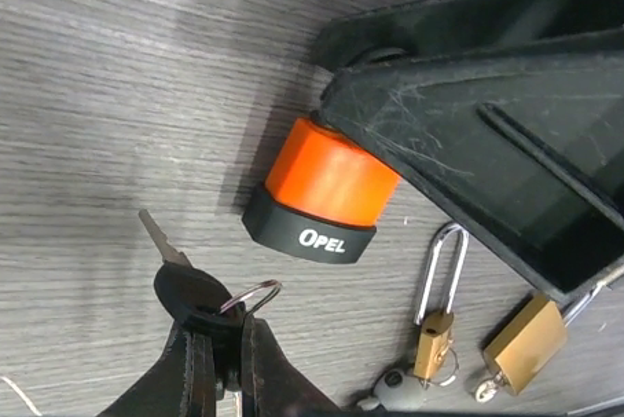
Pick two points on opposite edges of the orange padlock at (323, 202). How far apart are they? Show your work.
True size: about 4.2 cm
Edges: (271, 171), (374, 233)
Size in pixels = sqrt((374 - 271)^2 + (233 - 171)^2) = 120 px
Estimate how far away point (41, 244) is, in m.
0.16
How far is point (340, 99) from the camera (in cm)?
13.1
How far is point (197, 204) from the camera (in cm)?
18.0
